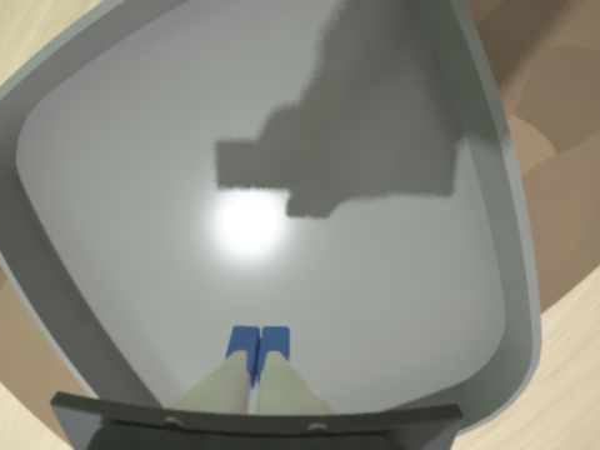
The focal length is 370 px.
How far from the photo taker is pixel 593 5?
0.479 ft

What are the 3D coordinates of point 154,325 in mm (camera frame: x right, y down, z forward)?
(-93, 64, 219)

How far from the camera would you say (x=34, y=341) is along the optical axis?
9.32 inches

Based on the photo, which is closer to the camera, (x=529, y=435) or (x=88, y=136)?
(x=88, y=136)

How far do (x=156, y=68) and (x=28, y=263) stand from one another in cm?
13.9

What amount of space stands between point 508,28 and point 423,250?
0.133 m

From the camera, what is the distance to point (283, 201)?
0.624ft

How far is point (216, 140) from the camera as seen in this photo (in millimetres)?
181

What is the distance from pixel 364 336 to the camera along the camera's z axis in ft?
0.709

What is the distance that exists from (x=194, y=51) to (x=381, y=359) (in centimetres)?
20.9

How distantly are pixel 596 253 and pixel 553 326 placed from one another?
0.202ft

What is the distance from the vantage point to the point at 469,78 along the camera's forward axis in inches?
5.51

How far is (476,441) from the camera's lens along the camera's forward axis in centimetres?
25.8

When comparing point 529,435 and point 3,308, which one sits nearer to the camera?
point 3,308

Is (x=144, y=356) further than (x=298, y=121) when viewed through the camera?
Yes

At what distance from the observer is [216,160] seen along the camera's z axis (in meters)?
0.184

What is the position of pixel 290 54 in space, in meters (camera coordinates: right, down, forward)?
(-0.005, -0.082, 0.166)

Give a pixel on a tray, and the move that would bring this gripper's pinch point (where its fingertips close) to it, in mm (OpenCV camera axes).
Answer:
[266, 200], offset (-3, -53, 60)
